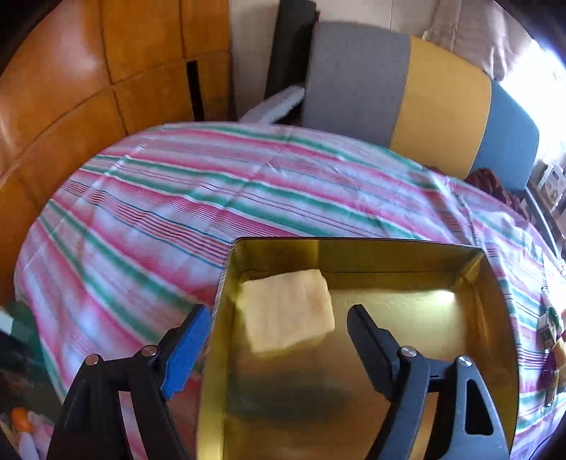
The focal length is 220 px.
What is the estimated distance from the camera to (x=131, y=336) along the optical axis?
0.166 meters

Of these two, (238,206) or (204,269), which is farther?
(238,206)

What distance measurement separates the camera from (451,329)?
167 mm

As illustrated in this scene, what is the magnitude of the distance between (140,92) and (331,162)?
28.66 inches

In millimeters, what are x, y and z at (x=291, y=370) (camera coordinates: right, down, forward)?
(11, 101, 158)

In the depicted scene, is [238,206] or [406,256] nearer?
[406,256]

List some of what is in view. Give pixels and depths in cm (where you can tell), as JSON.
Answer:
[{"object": "gold tin", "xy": [492, 283]}, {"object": "pale yellow sponge", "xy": [288, 311], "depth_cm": 15.2}]

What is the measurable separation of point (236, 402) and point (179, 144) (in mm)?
438

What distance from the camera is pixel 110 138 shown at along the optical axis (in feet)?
1.592

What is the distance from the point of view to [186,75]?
2.146 ft

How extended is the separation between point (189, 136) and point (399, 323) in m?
0.478

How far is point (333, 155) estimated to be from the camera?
329 mm

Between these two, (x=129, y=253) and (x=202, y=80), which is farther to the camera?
(x=202, y=80)

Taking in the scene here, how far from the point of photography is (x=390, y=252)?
183 mm

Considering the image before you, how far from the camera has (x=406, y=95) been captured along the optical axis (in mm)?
545

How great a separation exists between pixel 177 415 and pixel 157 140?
1.662 ft

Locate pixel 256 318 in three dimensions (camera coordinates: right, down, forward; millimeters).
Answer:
(-15, 50, 147)

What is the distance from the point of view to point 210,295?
197 mm
